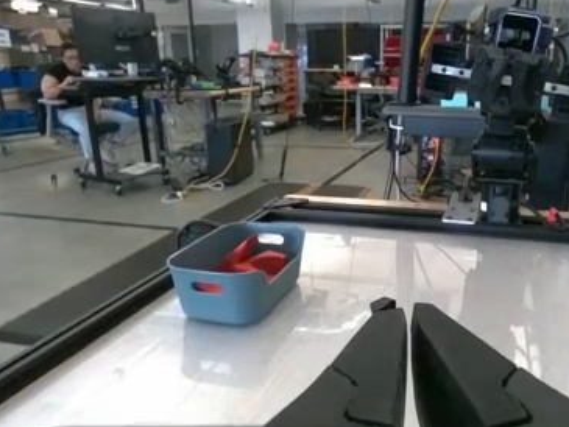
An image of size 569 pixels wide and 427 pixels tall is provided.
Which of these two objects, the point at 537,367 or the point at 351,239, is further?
the point at 351,239

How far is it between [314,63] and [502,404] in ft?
14.376

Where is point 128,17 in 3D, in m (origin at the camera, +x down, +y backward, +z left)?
(-1.309, -3.626, 1.021)

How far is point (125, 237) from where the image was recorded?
2.994m

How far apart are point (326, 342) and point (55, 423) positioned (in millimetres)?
202

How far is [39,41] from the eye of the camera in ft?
15.266

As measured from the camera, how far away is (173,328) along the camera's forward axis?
1.534 ft

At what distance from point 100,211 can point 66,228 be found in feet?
0.882

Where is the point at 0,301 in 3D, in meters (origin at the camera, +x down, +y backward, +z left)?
(0.398, -2.447, 1.250)

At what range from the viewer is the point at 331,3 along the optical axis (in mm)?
4159

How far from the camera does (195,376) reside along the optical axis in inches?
15.64

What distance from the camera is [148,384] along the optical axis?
1.305 feet

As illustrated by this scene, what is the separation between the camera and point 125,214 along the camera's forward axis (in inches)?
131.54

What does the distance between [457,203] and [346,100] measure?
3.623 meters

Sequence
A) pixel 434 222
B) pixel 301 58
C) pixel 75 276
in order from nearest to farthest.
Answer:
pixel 434 222
pixel 75 276
pixel 301 58

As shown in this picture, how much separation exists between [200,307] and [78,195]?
11.916ft

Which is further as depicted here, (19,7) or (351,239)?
(19,7)

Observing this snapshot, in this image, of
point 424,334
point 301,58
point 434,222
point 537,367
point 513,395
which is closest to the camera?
point 513,395

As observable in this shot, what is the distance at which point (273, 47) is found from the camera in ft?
13.836

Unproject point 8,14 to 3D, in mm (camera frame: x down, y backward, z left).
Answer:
(-1630, -4595, 2233)

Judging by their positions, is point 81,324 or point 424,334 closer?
point 424,334

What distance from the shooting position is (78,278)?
2.578 meters

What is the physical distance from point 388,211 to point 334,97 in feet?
12.186
